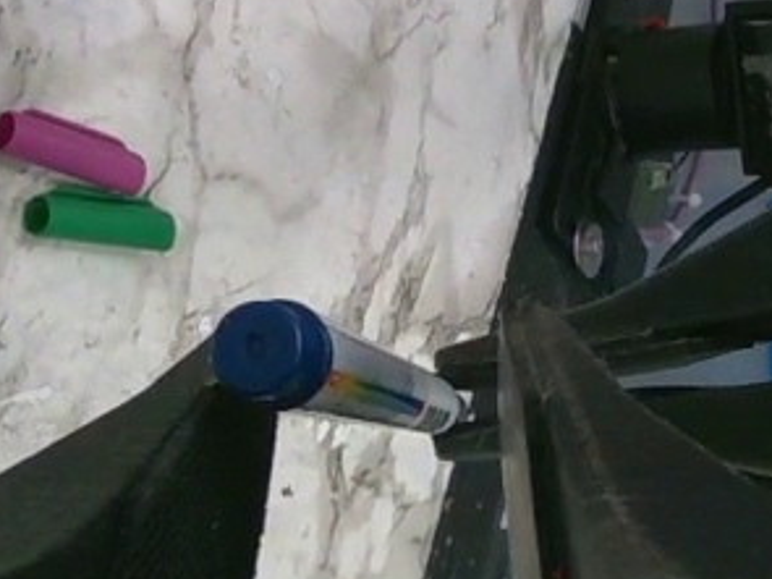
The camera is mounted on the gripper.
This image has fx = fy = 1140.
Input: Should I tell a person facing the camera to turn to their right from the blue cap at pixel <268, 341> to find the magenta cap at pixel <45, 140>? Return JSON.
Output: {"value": "yes"}
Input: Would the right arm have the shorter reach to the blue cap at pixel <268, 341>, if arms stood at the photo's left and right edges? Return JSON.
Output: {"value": "no"}
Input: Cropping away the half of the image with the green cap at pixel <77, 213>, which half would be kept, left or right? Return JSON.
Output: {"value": "right"}
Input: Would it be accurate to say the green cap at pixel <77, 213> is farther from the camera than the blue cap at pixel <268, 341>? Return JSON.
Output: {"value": "yes"}
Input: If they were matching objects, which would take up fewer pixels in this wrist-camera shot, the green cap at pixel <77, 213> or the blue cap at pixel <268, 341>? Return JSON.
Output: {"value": "the green cap"}
